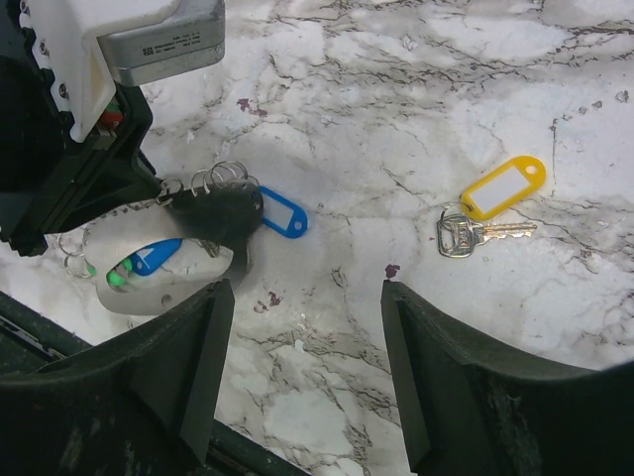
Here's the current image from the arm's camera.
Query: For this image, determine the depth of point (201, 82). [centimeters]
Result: 27.9 cm
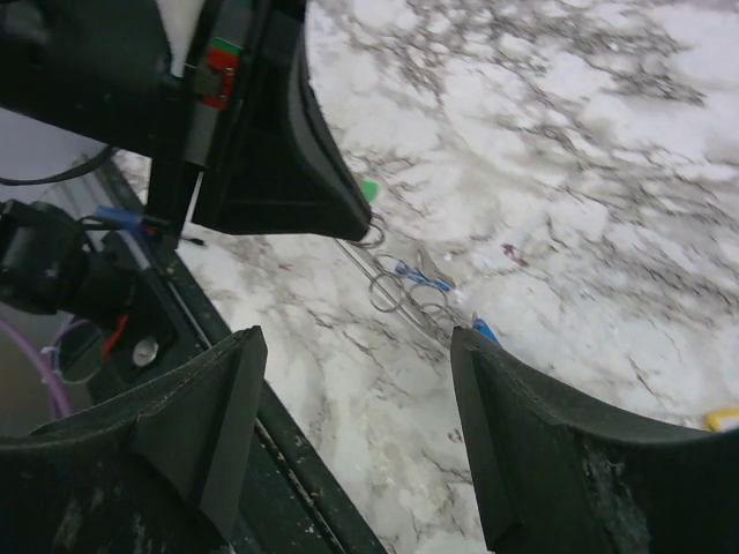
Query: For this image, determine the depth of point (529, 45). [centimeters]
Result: 40.2 cm
